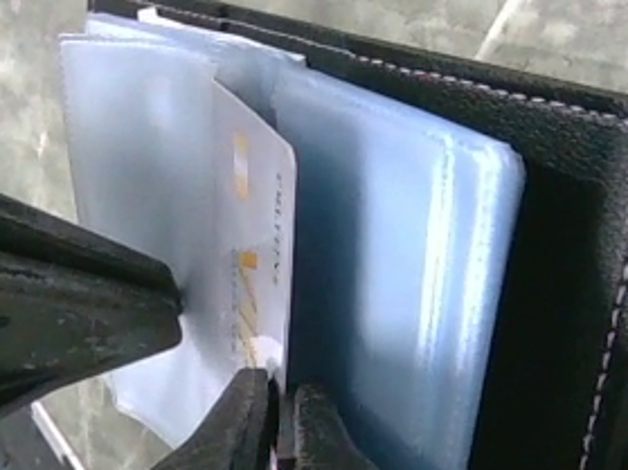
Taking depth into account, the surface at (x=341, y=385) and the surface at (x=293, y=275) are 21 mm apart.
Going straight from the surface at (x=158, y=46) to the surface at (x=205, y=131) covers 22 mm.
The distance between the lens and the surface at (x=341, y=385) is 145 mm.
